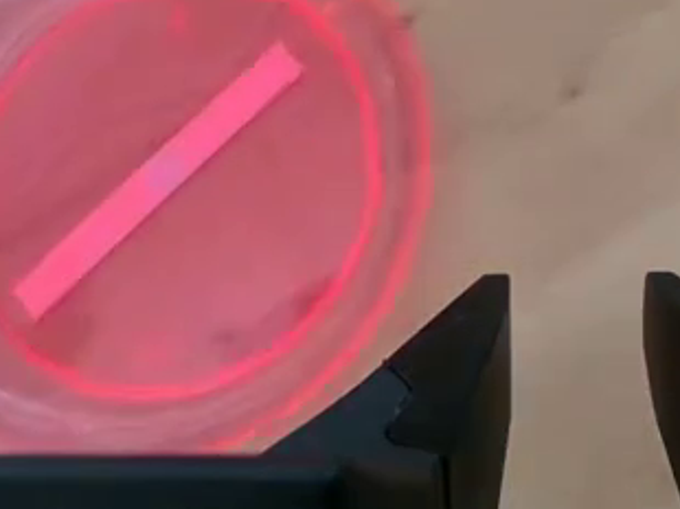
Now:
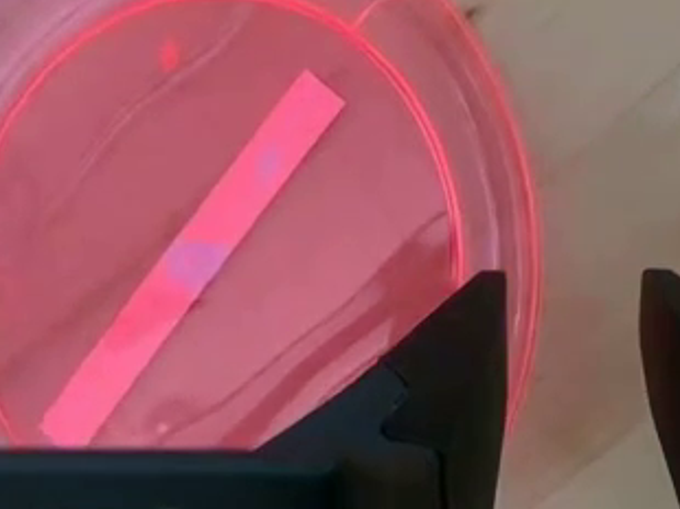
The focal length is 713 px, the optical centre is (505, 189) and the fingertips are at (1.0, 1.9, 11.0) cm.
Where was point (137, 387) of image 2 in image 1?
[97, 269]
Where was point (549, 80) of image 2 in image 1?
[456, 72]
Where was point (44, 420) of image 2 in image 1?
[18, 287]
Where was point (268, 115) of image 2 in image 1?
[244, 71]
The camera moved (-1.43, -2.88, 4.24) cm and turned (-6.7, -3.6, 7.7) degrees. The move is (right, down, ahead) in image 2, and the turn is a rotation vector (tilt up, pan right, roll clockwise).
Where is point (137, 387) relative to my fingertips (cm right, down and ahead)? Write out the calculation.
Same point in image 1: (97, 269)
Lens distortion: small
Without the rotation = (97, 269) rotated by (6.7, 3.6, -7.7) degrees = (166, 233)
Parallax in y = 233 - 387 = -154 px
Pixels from centre = 233 - 189 = 44 px
Depth = (focal length × move down - pixels from centre × move ahead) / parallax = (713 × (-2.88) - 44 × 4.24) / (-154) = (-2053.44 - 186.56) / (-154) = -2240 / (-154) = 14.5 cm
Right of the camera = (x - centre x) × depth / focal length = (137 - 505) × 14.5 / 713 = -7.5 cm
Down from the camera = (y - centre y) × depth / focal length = (387 - 189) × 14.5 / 713 = 4.0 cm
From the fingertips = (right, down, depth) - fingertips = (-7.5, 4.0, 14.5) - (1.0, 1.9, 11.0) = (-8.5, 2.1, 3.5) cm
Between the fingers? no
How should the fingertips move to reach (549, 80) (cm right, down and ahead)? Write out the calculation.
Same point in image 1: (456, 72)
Lens distortion: small
Without the rotation = (456, 72) rotated by (6.7, 3.6, -7.7) degrees = (479, -10)
Parallax in y = -10 - 80 = -90 px
Pixels from centre = -10 - 189 = -199 px
Depth = (focal length × move down - pixels from centre × move ahead) / parallax = (713 × (-2.88) - (-199) × 4.24) / (-90) = (-2053.44 - (-843.76)) / (-90) = -1209.68 / (-90) = 13.4 cm
Right of the camera = (x - centre x) × depth / focal length = (549 - 505) × 13.4 / 713 = 0.8 cm
Down from the camera = (y - centre y) × depth / focal length = (80 - 189) × 13.4 / 713 = -2.0 cm
From the fingertips = (right, down, depth) - fingertips = (0.8, -2.0, 13.4) - (1.0, 1.9, 11.0) = (-0.2, -3.9, 2.4) cm
Between the fingers? no
